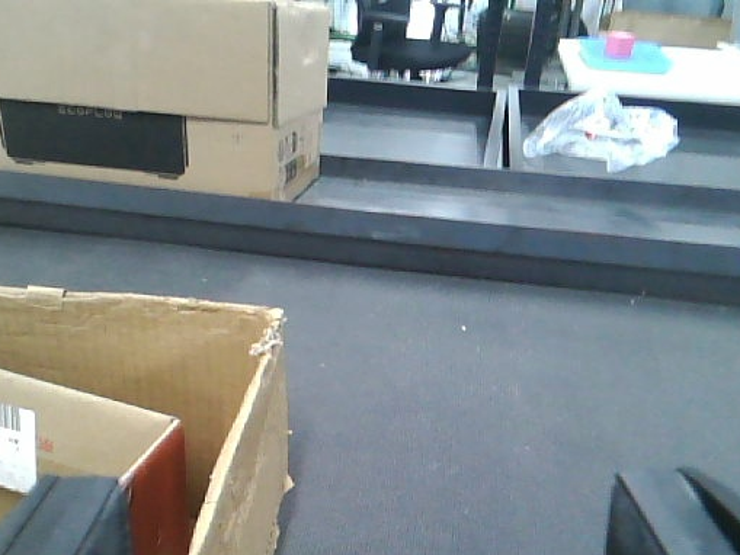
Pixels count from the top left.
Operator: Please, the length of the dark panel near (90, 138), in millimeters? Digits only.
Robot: 233
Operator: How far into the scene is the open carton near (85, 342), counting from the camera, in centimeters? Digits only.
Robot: 44.5
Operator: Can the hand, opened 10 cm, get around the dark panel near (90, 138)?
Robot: yes
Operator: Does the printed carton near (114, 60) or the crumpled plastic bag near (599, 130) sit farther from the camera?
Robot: crumpled plastic bag
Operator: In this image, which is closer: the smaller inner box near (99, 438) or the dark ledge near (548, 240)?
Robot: smaller inner box
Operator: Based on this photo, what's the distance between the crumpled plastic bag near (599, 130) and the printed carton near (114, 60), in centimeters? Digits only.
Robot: 95.5
